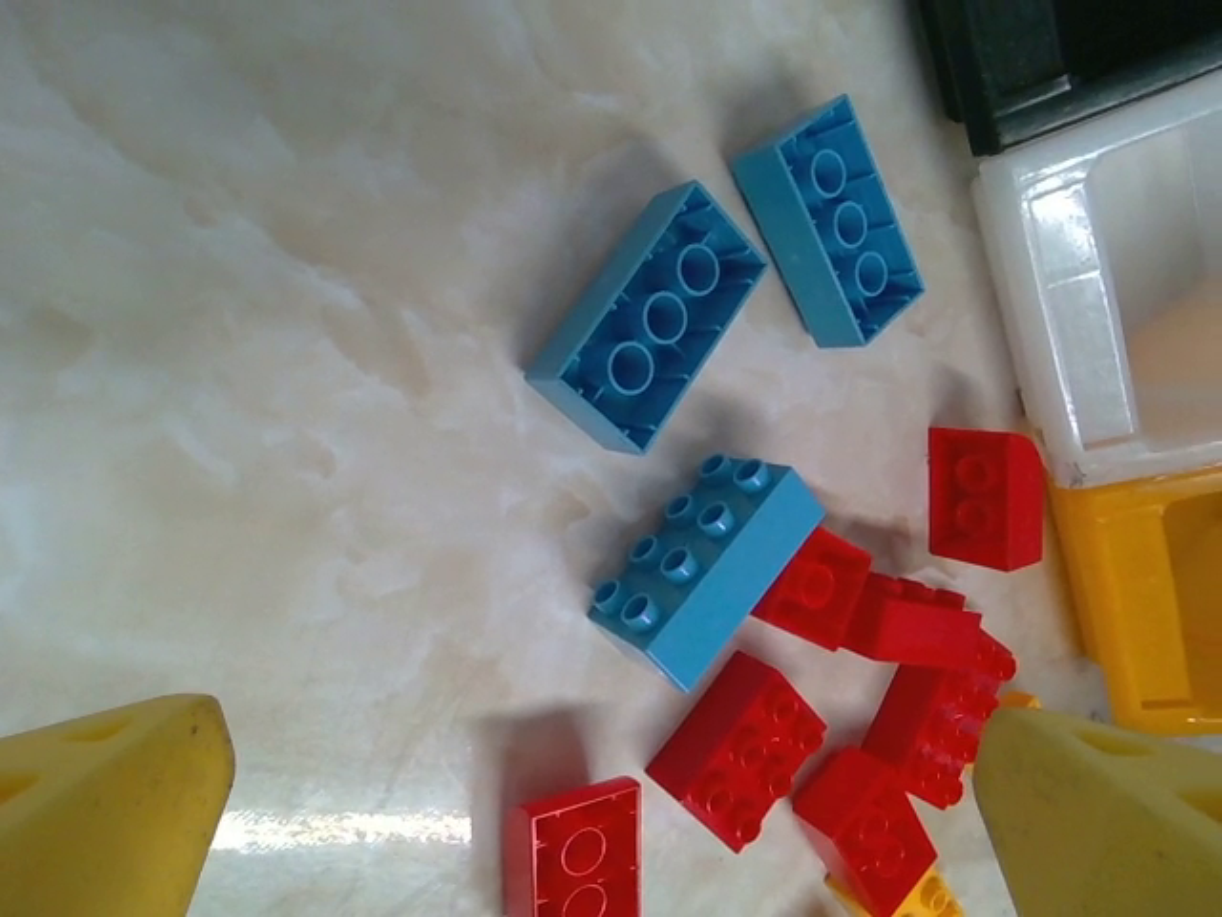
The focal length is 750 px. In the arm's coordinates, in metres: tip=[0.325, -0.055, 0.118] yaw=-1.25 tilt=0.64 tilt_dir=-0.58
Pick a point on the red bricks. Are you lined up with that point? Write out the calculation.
Red bricks: pixel (898, 717)
Going straight down, the gripper lands at: (388, 576)
Offset right in the image ≈ 0.177 m
Offset up in the image ≈ -0.067 m
Image right, in the arm's axes = (cos(yaw), sin(yaw)) = (cos(-1.25), sin(-1.25)) = (0.315, -0.949)
Image up, in the arm's axes = (-sin(yaw), cos(yaw)) = (0.949, 0.315)
Move = offset right × image right + offset up × image up = 0.177 × (0.315, -0.949) + (-0.067) × (0.949, 0.315) = (-0.008, -0.189) m
Target = tip + move = (0.325, -0.055) + (-0.008, -0.189) = (0.317, -0.244) m
Length of the move = √((-0.008)² + (-0.189)²) = 0.189 m
Lined up (within 0.02 m)? 0.189 ≥ 0.02, so no
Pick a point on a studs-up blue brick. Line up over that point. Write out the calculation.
Studs-up blue brick: pixel (703, 568)
Going straight down, the gripper lands at: (388, 576)
Offset right in the image ≈ 0.073 m
Offset up in the image ≈ 0.001 m
Image right, in the arm's axes = (cos(yaw), sin(yaw)) = (cos(-1.25), sin(-1.25)) = (0.315, -0.949)
Image up, in the arm's axes = (-sin(yaw), cos(yaw)) = (0.949, 0.315)
Move = offset right × image right + offset up × image up = 0.073 × (0.315, -0.949) + 0.001 × (0.949, 0.315) = (0.024, -0.069) m
Target = tip + move = (0.325, -0.055) + (0.024, -0.069) = (0.349, -0.124) m
Length of the move = √(0.024² + (-0.069)²) = 0.073 m
Lined up before moving (within 0.02 m)? 0.073 ≥ 0.02, so no
